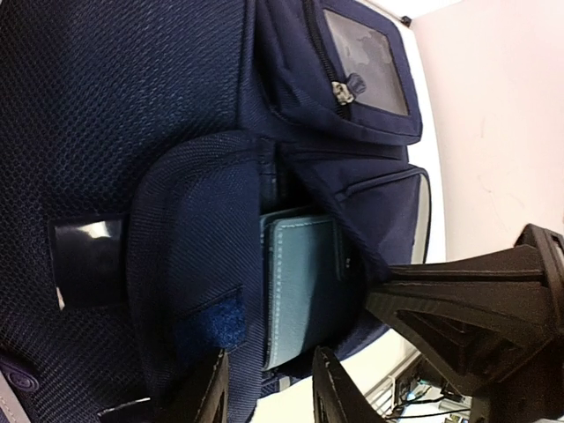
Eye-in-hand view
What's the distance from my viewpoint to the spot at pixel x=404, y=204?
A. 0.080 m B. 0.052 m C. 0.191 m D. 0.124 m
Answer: C.
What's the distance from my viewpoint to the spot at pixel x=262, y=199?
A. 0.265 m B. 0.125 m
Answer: B.
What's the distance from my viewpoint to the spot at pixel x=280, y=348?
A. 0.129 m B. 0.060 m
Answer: A.
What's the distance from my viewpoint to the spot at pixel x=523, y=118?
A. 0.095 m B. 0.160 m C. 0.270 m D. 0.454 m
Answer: D.
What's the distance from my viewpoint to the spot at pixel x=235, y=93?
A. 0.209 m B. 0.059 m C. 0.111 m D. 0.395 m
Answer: C.
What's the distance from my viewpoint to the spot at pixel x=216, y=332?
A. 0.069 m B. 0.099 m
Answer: B.
